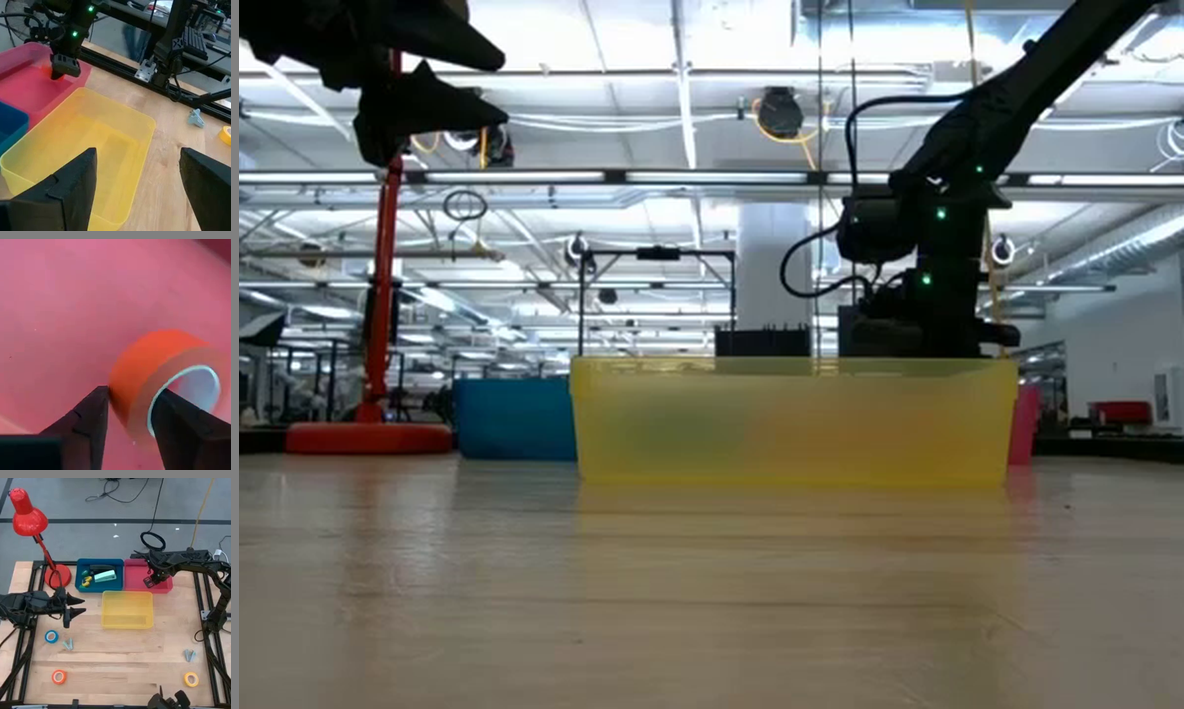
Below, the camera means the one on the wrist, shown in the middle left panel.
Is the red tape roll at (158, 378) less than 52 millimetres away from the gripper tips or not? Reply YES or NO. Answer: YES
